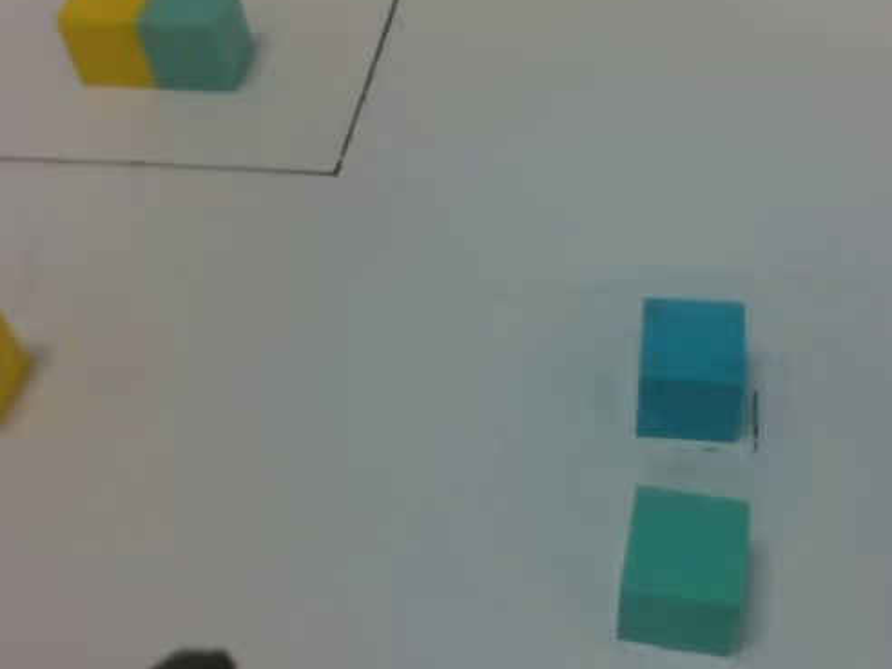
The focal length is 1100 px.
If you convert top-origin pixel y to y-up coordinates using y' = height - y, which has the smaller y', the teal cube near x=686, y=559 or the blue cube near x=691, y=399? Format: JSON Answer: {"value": "the teal cube"}
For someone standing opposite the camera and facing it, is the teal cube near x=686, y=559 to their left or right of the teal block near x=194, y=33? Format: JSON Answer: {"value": "left"}
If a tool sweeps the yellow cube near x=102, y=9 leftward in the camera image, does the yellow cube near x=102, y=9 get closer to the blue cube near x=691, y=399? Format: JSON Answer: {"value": "no"}
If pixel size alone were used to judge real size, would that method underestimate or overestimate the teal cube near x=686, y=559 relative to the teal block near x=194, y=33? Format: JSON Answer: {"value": "overestimate"}
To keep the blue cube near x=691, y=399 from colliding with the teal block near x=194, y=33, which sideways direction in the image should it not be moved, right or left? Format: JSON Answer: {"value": "left"}
